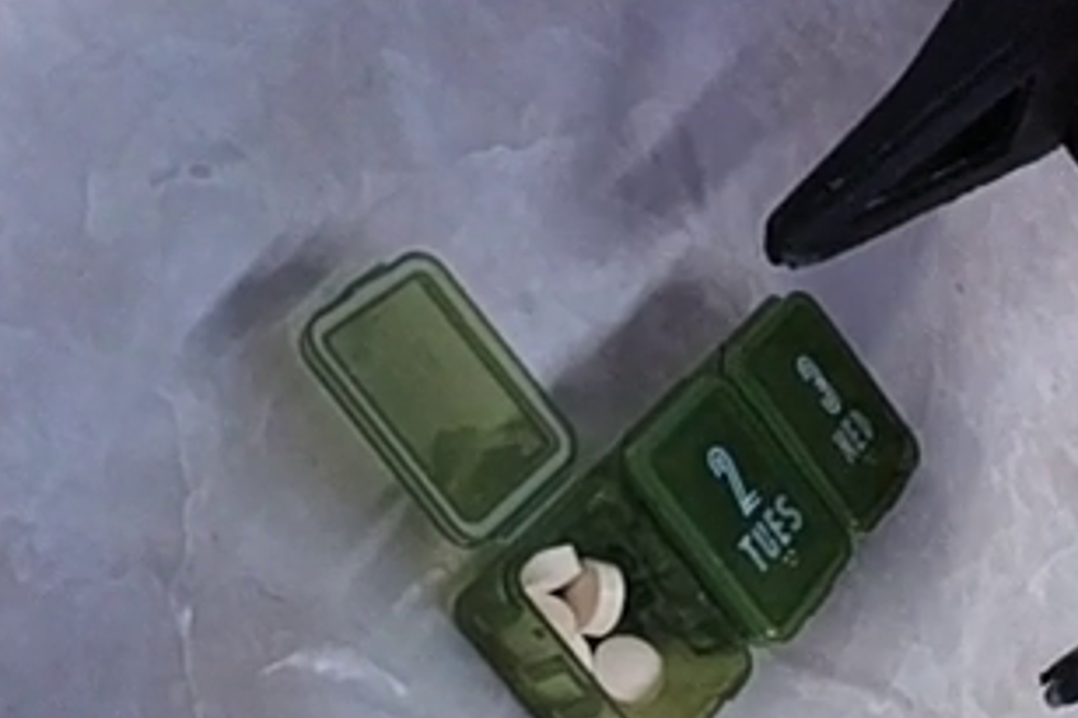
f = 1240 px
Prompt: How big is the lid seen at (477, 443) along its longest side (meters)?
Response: 0.04 meters.

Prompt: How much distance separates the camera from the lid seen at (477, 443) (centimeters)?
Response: 18 centimeters.

